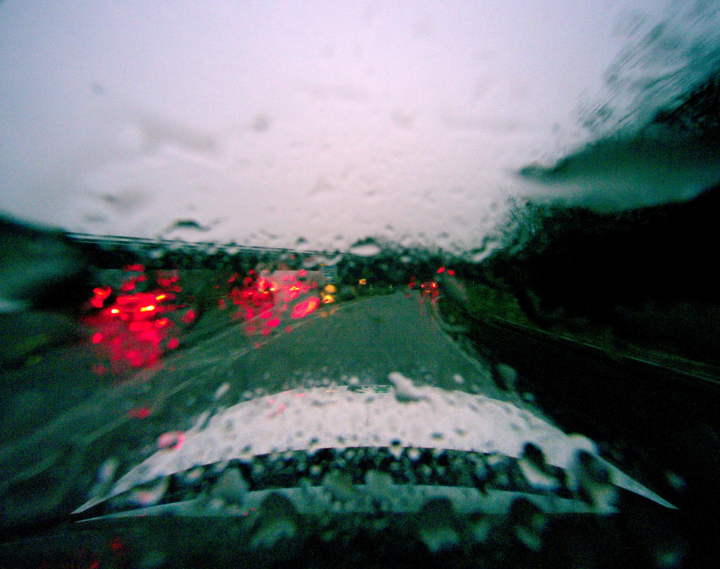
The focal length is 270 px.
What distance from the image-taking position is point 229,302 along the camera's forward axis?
2017 cm

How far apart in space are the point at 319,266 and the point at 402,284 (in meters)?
16.3

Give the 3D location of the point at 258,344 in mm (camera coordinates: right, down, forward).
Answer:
(-2679, 1519, 6771)

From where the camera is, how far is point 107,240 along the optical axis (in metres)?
28.1

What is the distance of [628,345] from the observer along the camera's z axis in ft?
15.1

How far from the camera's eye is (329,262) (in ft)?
137

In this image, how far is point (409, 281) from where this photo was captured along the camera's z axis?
52.7 meters

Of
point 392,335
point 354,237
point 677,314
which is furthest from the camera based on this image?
point 354,237

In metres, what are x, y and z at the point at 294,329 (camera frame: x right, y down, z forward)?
(-2.34, 1.53, 8.91)

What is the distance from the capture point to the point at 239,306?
2087cm

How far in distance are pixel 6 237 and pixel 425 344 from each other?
37.5 m

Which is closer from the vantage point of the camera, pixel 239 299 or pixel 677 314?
pixel 677 314

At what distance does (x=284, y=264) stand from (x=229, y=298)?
25447 millimetres

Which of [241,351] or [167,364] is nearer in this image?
[167,364]

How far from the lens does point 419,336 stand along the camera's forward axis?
7795 millimetres

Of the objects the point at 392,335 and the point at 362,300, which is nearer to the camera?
the point at 392,335

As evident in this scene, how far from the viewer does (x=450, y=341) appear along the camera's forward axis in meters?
7.32

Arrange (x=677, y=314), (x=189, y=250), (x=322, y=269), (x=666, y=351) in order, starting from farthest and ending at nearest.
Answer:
(x=322, y=269)
(x=189, y=250)
(x=677, y=314)
(x=666, y=351)

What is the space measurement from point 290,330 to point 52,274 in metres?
48.2

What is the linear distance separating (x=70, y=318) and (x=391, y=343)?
15.2 metres

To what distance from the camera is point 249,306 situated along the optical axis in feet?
69.4

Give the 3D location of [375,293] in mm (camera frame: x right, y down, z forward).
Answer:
(1012, 1022, 26422)

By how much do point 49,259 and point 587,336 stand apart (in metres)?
40.5
